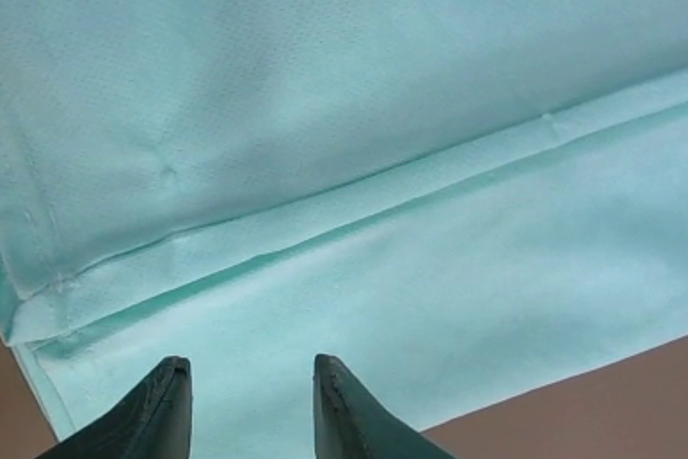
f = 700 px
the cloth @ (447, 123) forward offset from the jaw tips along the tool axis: 8.9 centimeters
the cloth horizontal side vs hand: Right
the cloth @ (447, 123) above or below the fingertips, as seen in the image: Above
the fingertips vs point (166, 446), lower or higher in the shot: Higher
